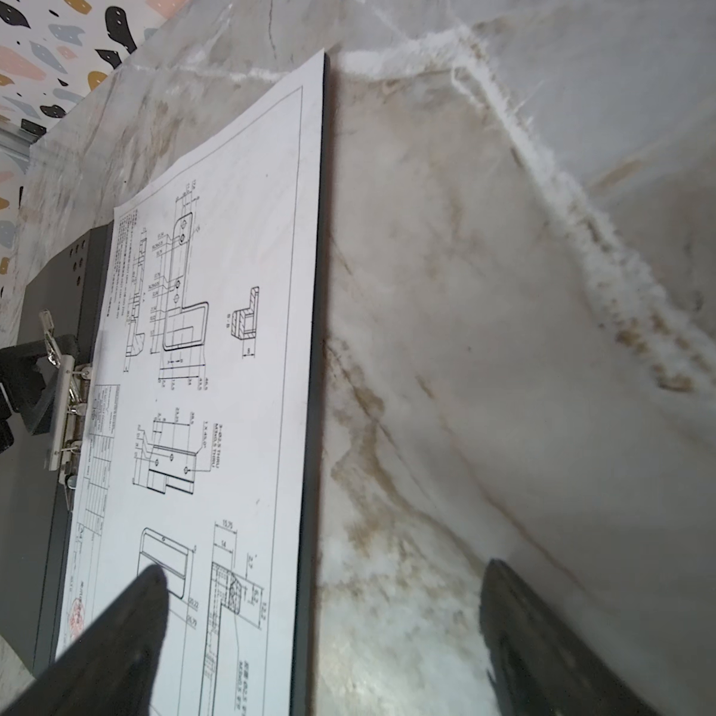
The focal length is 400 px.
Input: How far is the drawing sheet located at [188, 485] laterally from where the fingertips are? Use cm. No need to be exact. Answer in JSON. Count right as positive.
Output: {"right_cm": -6}
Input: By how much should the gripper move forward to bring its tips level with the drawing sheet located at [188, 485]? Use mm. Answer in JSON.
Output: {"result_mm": 78}
